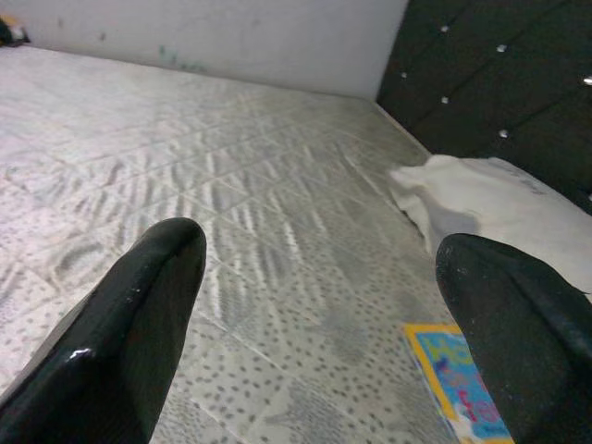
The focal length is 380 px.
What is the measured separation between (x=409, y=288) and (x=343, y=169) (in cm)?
41.9

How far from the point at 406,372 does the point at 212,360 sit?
10.26 inches

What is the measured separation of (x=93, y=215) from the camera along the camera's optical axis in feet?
2.067

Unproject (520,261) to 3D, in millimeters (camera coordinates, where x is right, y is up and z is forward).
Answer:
(46, -8, 78)

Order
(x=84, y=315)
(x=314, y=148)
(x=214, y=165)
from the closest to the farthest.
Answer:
(x=84, y=315)
(x=214, y=165)
(x=314, y=148)

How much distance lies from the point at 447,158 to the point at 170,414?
2.453 ft

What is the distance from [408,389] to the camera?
0.490 meters

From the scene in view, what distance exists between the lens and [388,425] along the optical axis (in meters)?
0.443

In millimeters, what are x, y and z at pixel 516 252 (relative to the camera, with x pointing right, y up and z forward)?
(48, -7, 82)

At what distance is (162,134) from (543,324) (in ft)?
3.131

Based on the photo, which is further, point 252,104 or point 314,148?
point 252,104

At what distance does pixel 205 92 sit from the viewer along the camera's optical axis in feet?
4.002

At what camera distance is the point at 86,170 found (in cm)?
72.8

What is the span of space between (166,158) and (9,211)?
12.19 inches

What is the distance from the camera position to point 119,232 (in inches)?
24.03

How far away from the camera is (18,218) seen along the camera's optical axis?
589mm

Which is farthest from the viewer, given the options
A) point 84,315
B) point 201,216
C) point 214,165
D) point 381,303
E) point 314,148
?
point 314,148

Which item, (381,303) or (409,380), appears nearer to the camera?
(409,380)

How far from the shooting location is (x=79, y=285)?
20.18 inches

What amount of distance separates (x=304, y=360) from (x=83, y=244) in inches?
14.82

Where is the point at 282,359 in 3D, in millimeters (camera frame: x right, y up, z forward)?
(-21, -179, 485)

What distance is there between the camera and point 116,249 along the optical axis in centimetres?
58.0

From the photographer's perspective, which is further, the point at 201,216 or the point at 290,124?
the point at 290,124
